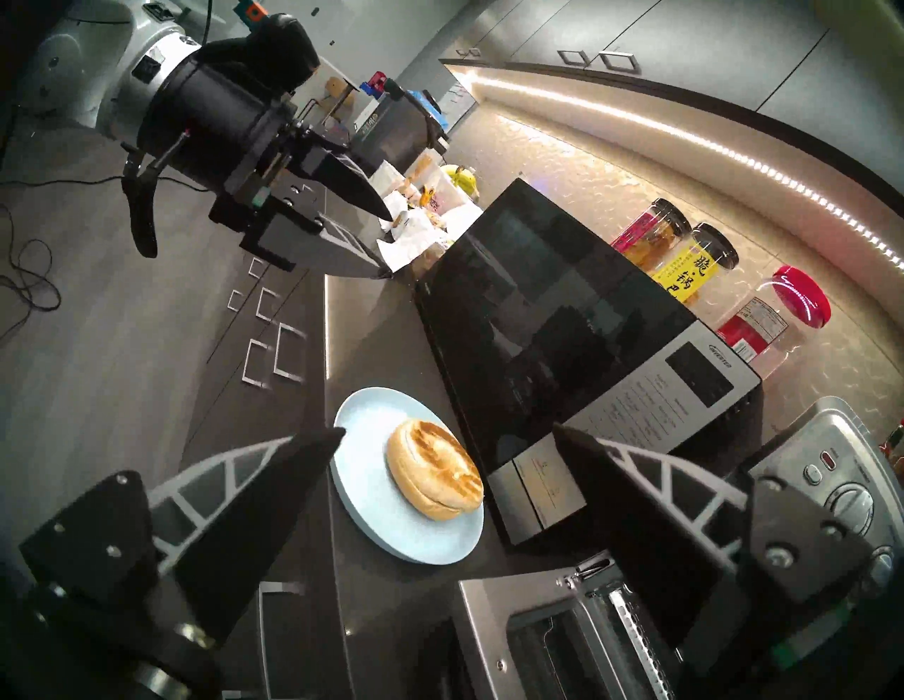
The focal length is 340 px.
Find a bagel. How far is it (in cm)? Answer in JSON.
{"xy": [433, 470], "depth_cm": 30.0}
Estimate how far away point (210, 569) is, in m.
0.057
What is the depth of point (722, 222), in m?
0.691
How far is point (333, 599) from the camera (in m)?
0.207
